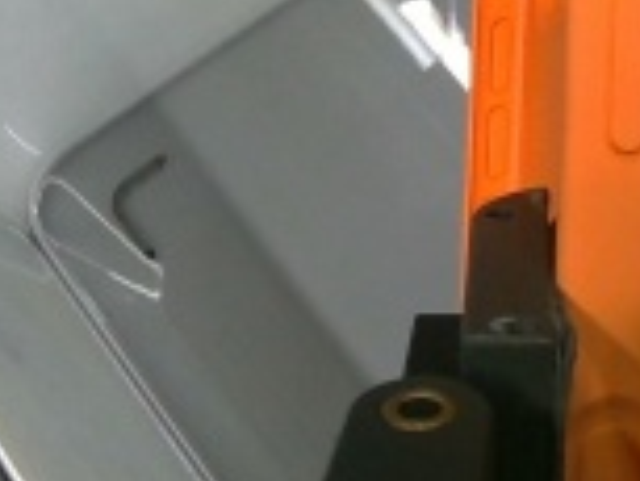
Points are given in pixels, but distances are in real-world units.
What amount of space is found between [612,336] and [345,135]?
0.173m

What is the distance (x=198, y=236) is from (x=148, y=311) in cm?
2.2

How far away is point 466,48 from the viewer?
0.809 feet

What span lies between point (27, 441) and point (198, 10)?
0.117 m

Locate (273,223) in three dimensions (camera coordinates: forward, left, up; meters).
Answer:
(0.241, 0.011, 0.004)

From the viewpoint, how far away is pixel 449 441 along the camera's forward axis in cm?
6.5

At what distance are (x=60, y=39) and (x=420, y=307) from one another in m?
0.106

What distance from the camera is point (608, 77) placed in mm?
75

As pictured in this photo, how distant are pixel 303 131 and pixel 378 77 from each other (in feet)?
0.083

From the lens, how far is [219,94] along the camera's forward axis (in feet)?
0.839

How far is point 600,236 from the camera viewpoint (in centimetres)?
7.7

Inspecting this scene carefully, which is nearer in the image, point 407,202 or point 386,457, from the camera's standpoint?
point 386,457

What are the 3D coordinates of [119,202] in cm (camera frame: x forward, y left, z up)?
(25.0, 5.0, 1.0)

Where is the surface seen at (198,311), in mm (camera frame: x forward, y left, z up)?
(237, 28, -17)

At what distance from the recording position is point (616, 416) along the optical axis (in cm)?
7.8

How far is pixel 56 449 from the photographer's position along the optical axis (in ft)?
0.770

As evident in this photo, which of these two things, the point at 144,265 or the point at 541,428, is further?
the point at 144,265

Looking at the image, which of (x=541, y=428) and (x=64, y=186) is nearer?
(x=541, y=428)

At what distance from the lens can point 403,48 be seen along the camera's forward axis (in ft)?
0.822

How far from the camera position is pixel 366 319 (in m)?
0.230
